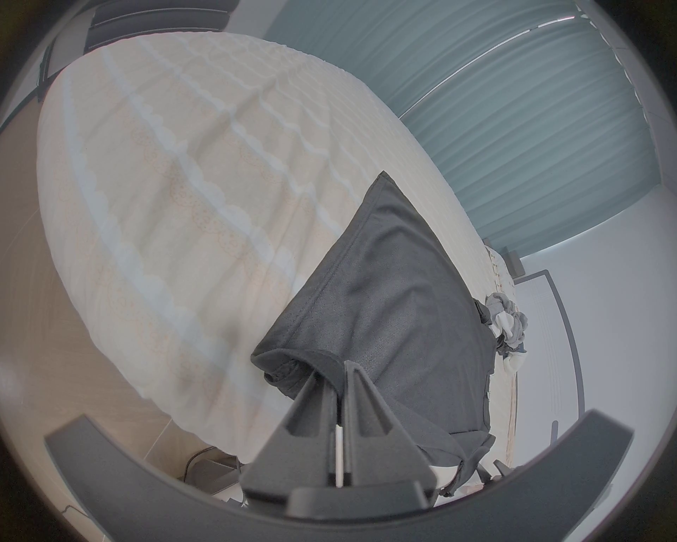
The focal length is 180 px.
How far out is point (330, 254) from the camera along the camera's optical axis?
6.73 inches

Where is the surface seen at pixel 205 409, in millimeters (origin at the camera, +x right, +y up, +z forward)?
(-80, -84, 78)

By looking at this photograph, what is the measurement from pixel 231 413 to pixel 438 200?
29.19 inches

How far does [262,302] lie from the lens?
0.120m

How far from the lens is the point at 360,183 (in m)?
0.256

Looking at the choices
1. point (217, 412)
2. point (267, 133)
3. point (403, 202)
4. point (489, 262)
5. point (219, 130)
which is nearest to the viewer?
point (217, 412)

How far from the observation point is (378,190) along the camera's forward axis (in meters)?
0.277

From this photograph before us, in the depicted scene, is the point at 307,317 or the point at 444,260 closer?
the point at 307,317

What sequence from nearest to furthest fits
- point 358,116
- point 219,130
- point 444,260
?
point 219,130 < point 444,260 < point 358,116

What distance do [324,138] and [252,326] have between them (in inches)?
10.69

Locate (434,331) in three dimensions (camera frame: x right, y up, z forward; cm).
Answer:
(13.8, -8.7, 23.7)

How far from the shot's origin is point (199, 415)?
75 millimetres

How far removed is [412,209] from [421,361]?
261mm

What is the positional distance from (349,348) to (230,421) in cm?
10.1

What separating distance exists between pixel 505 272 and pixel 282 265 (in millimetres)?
1549

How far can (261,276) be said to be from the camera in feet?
0.414

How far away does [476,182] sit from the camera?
1.225m

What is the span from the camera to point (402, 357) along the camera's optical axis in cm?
17.7

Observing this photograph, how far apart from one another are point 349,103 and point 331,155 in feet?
1.178

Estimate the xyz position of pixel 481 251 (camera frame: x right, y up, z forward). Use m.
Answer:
(0.894, 0.119, 0.962)

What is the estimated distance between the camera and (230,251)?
11.7 centimetres

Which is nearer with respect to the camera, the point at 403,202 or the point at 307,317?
the point at 307,317

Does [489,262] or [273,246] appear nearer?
[273,246]
